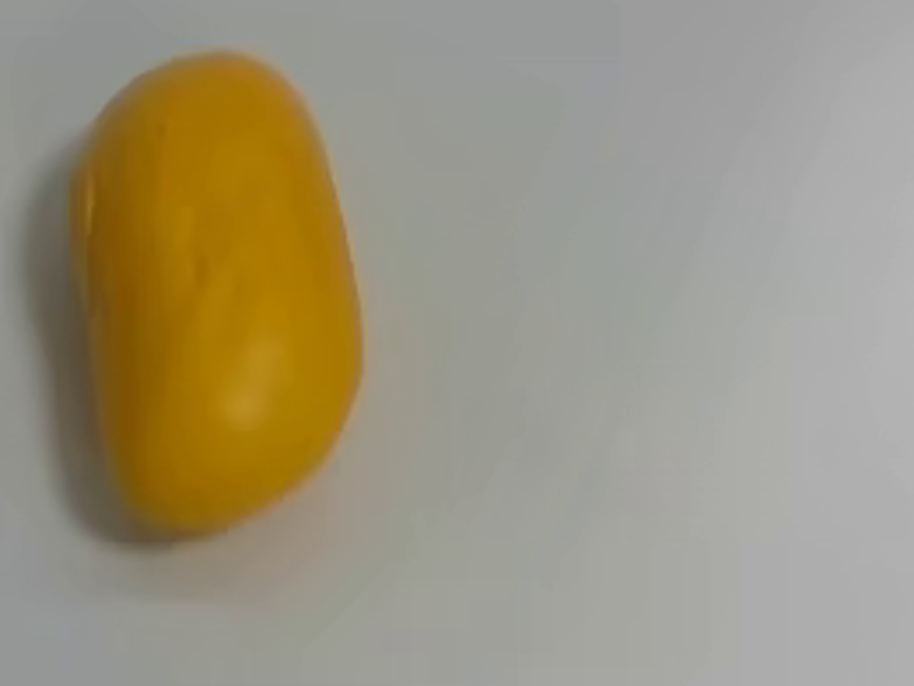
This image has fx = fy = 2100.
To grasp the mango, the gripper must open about 5.8 cm.
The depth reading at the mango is 43.0 cm.
